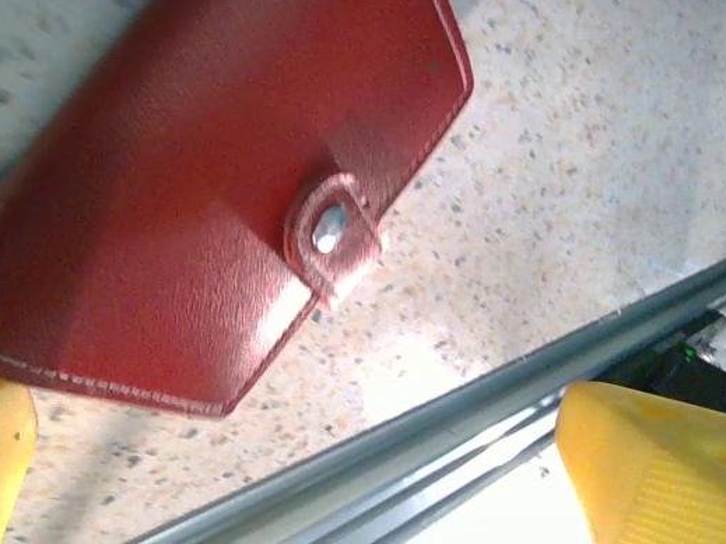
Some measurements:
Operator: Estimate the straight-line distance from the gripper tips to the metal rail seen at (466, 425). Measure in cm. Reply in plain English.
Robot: The distance separating the metal rail seen at (466, 425) from the fingertips is 20.6 centimeters.
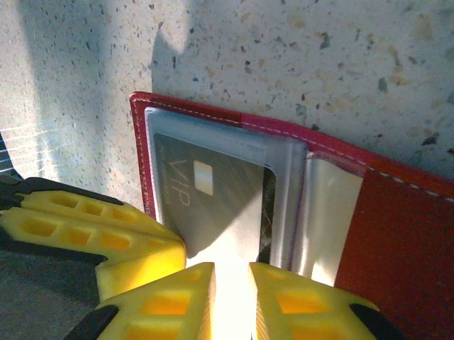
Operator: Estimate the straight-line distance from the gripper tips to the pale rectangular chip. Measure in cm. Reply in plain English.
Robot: The distance separating the pale rectangular chip from the fingertips is 3.4 centimeters.
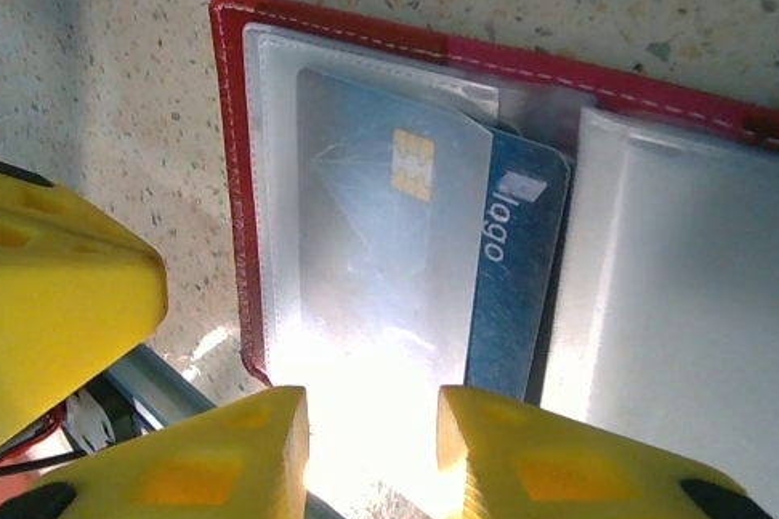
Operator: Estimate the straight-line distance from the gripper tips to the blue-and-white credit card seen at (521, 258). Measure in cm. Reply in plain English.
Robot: The distance separating the blue-and-white credit card from the fingertips is 3.3 centimeters.
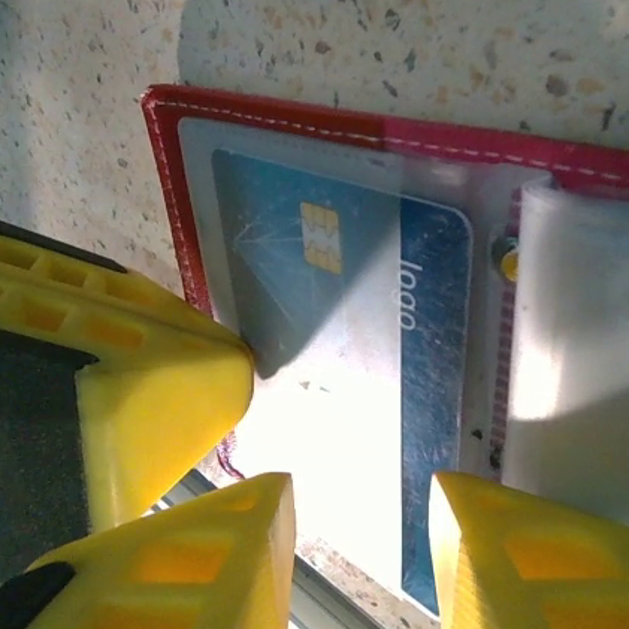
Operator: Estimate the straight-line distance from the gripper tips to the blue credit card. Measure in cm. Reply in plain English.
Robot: The distance separating the blue credit card from the fingertips is 3.1 centimeters.
